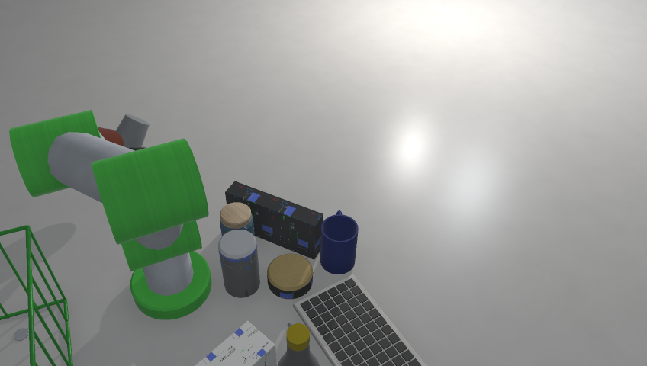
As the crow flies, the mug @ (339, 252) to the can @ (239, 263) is seven inches.
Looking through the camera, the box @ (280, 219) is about forty-two inches away.
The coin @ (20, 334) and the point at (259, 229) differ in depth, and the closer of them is the coin @ (20, 334).
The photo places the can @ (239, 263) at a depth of thirty-seven inches.
